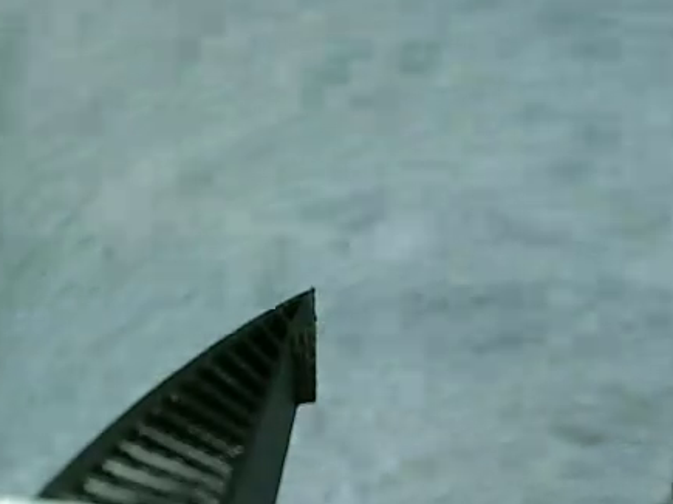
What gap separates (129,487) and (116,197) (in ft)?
0.297

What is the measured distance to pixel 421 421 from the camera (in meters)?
0.170

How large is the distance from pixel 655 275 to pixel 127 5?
12.7cm

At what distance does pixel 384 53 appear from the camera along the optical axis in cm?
14.2

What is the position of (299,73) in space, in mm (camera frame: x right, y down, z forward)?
(-8, -38, 146)

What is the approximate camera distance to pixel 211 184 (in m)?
0.158

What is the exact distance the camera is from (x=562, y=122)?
0.143 metres

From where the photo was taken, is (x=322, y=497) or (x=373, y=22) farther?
(x=322, y=497)

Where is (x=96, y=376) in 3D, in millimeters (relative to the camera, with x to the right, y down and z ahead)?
(-60, 31, 181)

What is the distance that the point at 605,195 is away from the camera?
14.8 centimetres

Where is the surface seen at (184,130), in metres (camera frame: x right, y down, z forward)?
(-0.034, -0.027, 0.155)

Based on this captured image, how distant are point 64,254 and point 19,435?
0.055 m

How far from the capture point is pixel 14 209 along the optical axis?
0.167 meters

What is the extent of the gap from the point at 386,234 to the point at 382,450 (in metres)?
0.054

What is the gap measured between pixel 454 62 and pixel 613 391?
0.273 feet

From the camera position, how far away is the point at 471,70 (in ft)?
0.466

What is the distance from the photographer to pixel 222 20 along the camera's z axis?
0.476 feet

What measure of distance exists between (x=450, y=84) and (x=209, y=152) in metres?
0.055

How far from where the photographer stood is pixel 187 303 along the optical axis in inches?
6.68
